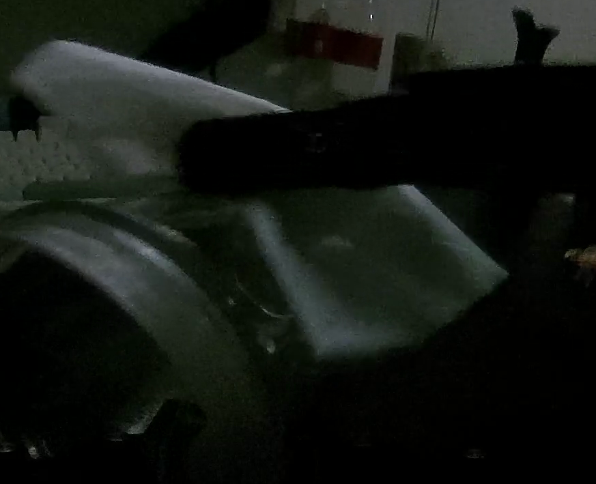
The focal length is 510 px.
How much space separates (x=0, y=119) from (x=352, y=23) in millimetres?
423

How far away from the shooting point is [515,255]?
437 mm

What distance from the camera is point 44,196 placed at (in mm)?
293

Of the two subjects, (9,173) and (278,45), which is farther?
(278,45)

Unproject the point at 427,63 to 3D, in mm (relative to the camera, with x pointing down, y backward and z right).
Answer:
(-209, -560, 154)

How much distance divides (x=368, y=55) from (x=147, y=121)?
520mm

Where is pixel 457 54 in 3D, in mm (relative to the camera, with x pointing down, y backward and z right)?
(-309, -769, 265)

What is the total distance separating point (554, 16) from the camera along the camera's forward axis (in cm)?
84.1

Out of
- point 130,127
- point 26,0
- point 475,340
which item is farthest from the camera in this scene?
point 26,0

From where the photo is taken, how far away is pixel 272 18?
59.5 cm

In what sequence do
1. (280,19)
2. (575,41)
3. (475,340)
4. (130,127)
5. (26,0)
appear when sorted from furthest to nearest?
(575,41), (280,19), (26,0), (475,340), (130,127)

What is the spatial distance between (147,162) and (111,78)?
1.20 inches

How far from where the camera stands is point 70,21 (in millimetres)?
483

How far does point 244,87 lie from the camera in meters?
0.61

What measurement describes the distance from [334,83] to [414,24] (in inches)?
6.83

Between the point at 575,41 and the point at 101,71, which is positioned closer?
the point at 101,71

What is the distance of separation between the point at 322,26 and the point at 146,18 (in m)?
0.20

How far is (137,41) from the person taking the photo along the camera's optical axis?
53.1 cm

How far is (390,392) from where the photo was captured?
0.735 feet

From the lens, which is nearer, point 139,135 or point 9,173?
point 139,135

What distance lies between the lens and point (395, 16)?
27.03 inches

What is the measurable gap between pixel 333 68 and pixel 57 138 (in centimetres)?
40.7

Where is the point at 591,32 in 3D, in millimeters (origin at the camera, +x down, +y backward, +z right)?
(-468, -915, 648)
